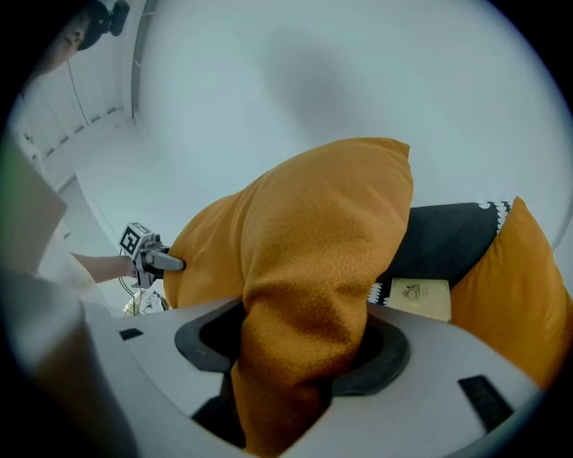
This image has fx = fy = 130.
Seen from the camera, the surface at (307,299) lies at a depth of 6.8 cm.
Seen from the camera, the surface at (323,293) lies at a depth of 6.6 cm.
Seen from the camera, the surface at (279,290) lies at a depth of 7.5 cm.
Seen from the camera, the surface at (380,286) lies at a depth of 49.3 cm.
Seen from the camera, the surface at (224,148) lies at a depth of 63.4 cm.
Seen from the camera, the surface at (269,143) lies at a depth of 50.3 cm.
